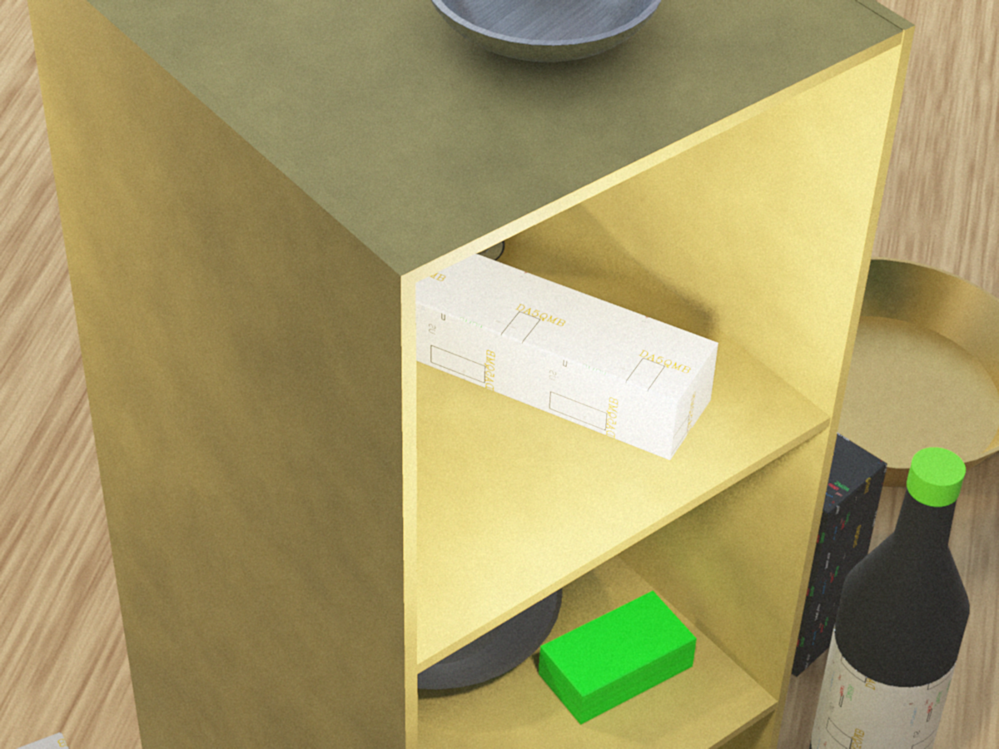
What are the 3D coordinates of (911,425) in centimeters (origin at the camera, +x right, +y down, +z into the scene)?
(31.9, 4.0, 162.2)

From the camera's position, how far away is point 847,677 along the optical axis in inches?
50.03

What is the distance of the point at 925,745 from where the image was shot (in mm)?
1306

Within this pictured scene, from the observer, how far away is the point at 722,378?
3.327 feet

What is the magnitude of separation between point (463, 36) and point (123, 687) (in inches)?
29.30

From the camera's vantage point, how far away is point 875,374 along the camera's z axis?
1664 millimetres

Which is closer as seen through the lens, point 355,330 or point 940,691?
point 355,330

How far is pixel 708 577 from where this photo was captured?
45.27 inches

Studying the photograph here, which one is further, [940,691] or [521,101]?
[940,691]

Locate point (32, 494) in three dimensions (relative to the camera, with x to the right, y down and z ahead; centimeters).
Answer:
(-34.6, 8.9, 155.2)

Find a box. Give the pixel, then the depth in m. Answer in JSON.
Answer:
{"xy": [565, 352], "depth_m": 0.968}

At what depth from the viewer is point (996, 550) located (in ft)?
5.037

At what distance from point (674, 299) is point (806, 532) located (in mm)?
135

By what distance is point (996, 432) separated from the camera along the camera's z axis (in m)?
1.619

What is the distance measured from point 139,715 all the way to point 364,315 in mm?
547

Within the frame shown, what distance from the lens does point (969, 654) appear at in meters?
1.464

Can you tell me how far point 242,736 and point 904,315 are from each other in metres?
0.807

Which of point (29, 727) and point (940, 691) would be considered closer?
point (940, 691)

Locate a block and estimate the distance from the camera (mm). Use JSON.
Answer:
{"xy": [617, 657], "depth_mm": 1134}
